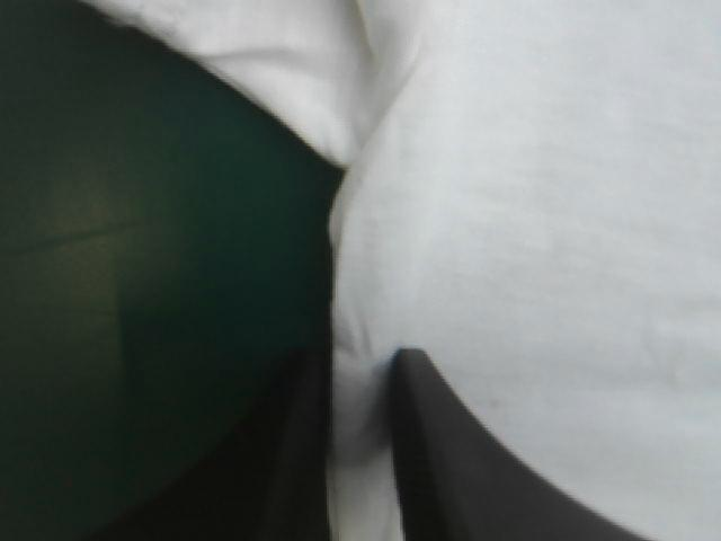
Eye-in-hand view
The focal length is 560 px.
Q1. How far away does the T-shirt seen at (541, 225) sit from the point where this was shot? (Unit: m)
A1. 0.11m

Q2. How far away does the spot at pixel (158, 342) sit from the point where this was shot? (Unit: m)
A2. 0.11m

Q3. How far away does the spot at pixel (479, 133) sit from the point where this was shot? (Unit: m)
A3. 0.10m

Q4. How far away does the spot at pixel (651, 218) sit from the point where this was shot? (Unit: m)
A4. 0.11m

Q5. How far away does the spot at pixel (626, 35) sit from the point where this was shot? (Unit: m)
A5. 0.10m

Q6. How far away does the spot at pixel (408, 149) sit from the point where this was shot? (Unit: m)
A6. 0.10m

